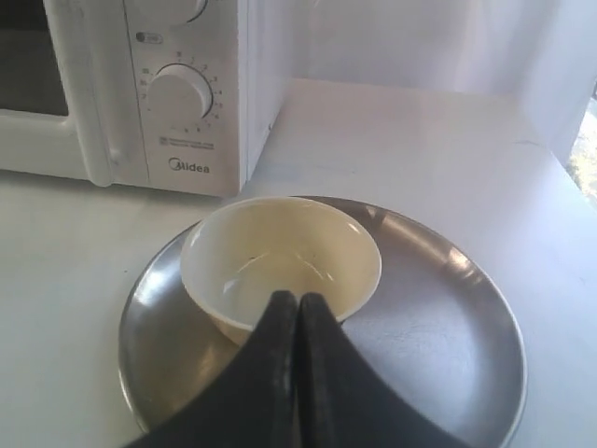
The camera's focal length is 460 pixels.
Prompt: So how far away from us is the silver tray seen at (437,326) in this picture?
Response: 32.1 centimeters

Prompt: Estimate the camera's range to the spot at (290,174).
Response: 49.6 centimeters

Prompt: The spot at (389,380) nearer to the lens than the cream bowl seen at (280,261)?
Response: yes

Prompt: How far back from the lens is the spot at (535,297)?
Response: 36.0 centimeters

